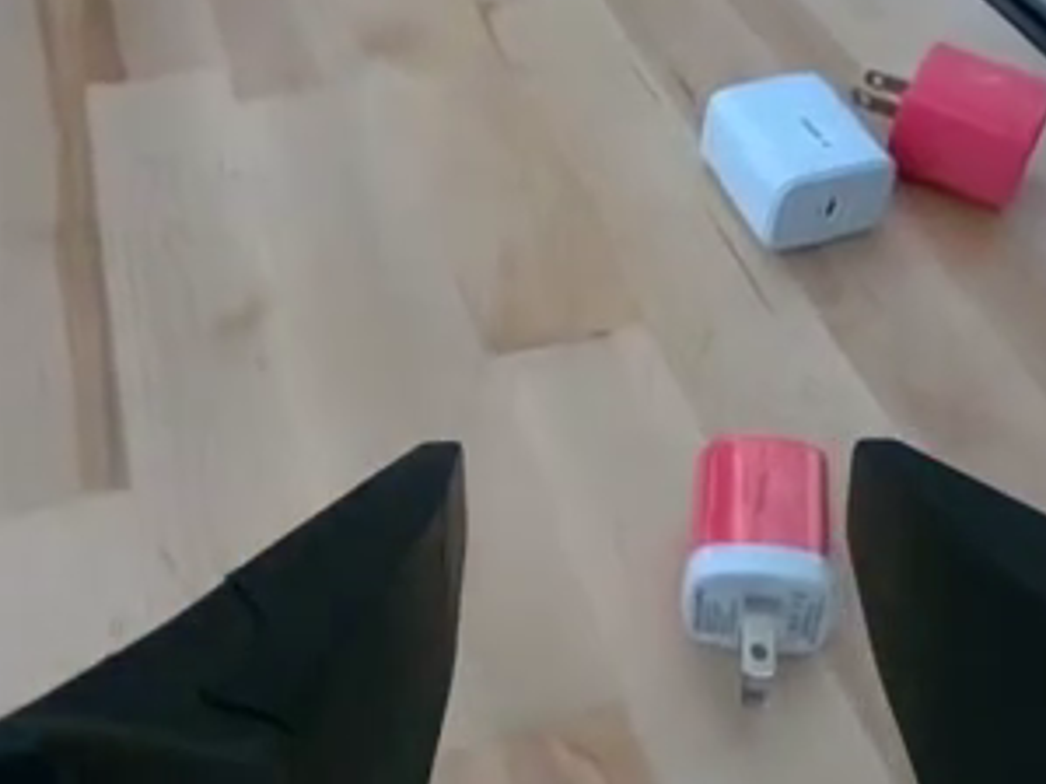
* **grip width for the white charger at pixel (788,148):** 42 millimeters.
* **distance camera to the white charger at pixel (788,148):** 310 millimeters.
